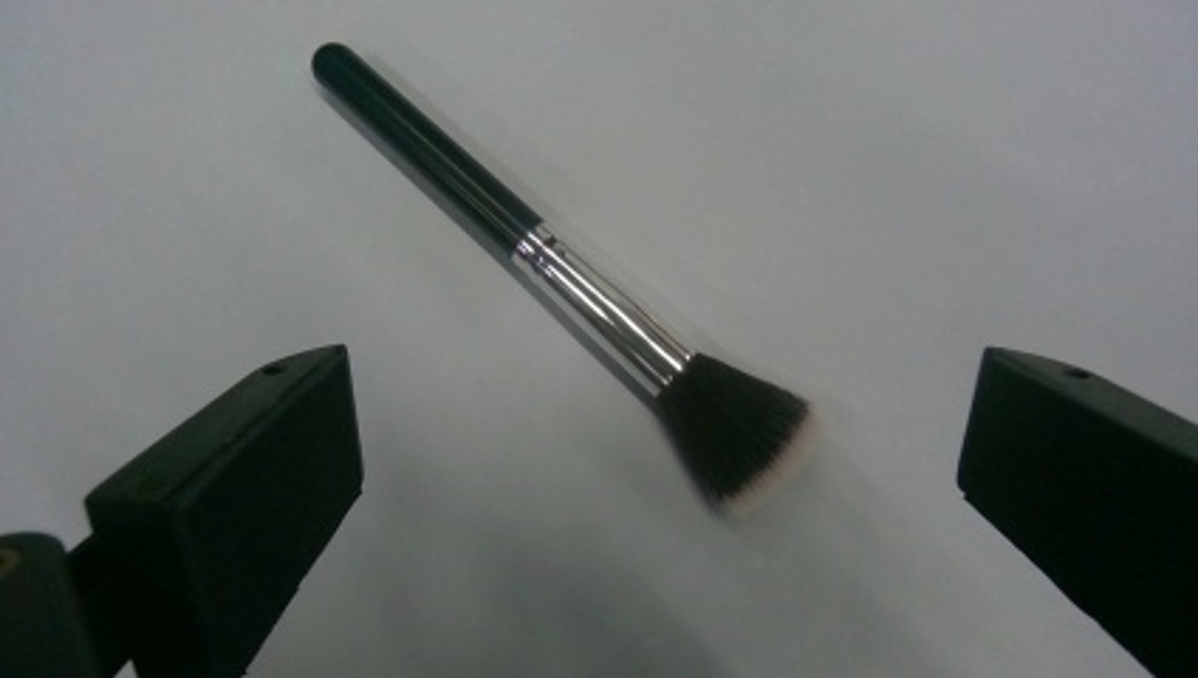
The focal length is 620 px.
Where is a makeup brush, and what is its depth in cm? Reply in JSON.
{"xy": [733, 416], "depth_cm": 12.6}
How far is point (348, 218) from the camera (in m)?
0.153
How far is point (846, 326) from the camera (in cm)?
14.6
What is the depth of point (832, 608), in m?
0.135
